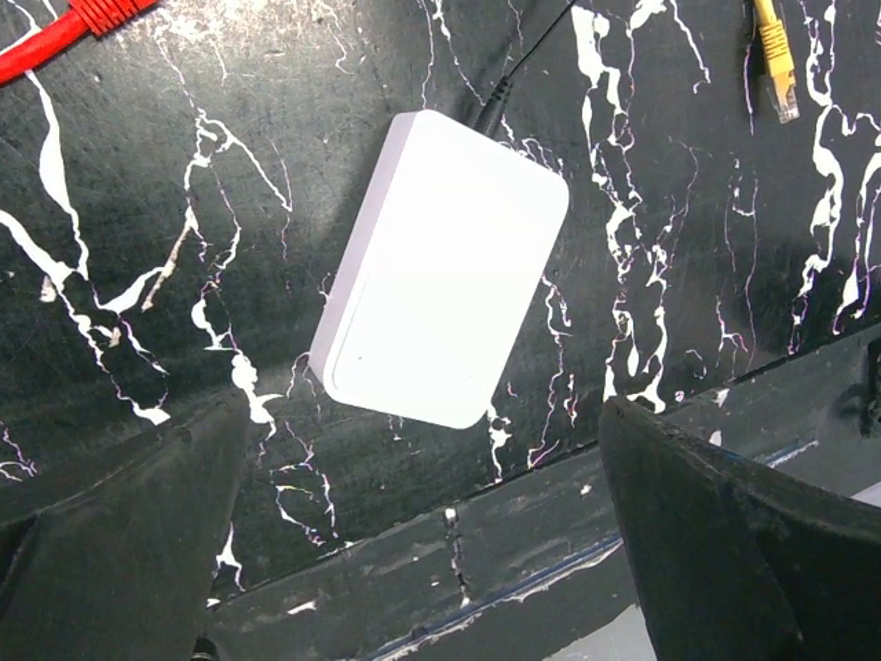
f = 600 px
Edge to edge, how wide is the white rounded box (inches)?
2.8 inches, roughly.
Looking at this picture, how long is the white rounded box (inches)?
Estimated 4.0 inches.
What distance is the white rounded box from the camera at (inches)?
8.3 inches.
